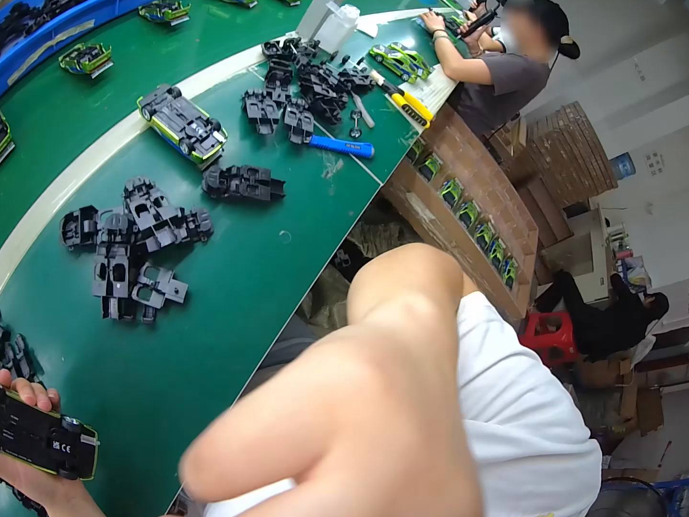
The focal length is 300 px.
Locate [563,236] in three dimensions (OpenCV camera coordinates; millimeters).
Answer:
(1868, -209, 2012)

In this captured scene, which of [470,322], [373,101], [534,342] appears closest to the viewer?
[470,322]

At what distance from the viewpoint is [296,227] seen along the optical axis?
36.3cm

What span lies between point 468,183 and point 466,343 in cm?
75.0

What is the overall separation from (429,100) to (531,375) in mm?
648

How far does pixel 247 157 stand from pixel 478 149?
877 millimetres

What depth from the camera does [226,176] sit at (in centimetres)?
31.0

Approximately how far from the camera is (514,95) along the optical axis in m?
0.761

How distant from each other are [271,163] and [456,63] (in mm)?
715

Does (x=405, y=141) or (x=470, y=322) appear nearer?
(x=470, y=322)

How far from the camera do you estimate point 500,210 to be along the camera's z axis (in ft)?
2.905

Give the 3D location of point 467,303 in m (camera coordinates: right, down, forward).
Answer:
(0.107, 0.038, 0.238)

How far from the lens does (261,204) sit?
346mm

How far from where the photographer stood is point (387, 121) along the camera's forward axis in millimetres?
512

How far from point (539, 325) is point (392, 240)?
1947mm

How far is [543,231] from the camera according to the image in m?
2.113

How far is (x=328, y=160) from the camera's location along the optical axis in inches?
16.48

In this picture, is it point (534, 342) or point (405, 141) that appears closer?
point (405, 141)

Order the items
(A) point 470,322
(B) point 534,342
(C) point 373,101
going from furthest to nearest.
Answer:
1. (B) point 534,342
2. (C) point 373,101
3. (A) point 470,322

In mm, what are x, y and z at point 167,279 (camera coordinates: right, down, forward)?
(-178, 19, 258)

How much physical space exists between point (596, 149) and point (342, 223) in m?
2.185

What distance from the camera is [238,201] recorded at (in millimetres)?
335
